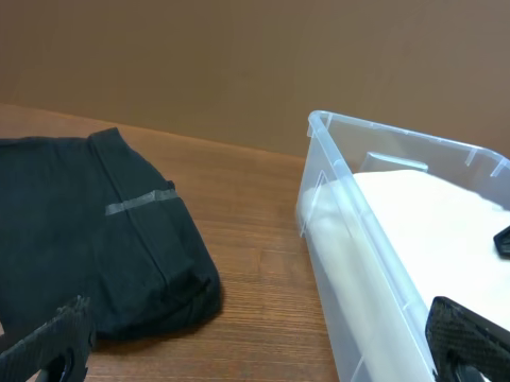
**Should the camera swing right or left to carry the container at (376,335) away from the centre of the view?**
left

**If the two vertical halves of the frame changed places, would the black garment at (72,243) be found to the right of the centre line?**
yes

